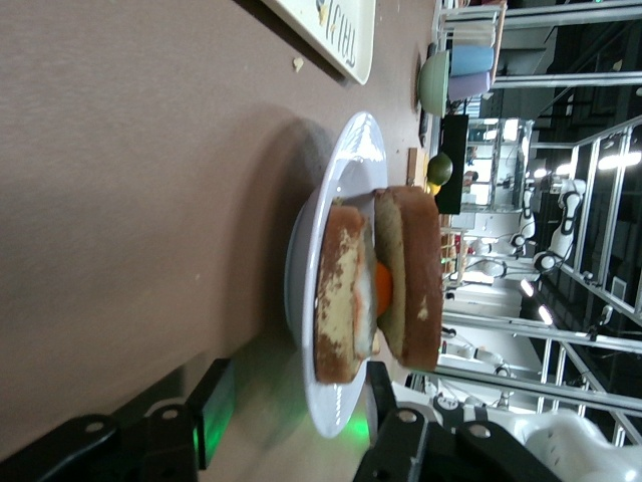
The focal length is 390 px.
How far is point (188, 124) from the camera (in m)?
0.141
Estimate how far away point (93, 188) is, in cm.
10.6
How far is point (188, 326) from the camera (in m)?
0.152
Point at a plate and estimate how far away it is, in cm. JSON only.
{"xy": [357, 168], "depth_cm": 28.4}
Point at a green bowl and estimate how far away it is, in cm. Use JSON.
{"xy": [433, 75], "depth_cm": 80.7}
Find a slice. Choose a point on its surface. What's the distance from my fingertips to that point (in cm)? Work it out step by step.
Where the fingertips would meet: pixel (299, 392), depth ≈ 16.4 cm
Slice: pixel (406, 215), depth ≈ 20.6 cm
Ahead = object depth - fingertip depth = 20.6 - 16.4 = 4.2 cm
Right of the fingertips ≈ 5.4 cm
Down from the fingertips ≈ -7.8 cm
Distance = sqrt(ahead^2 + right^2 + down^2) = sqrt(4.2^2 + 5.4^2 + (-7.8)^2) = 10.4 cm
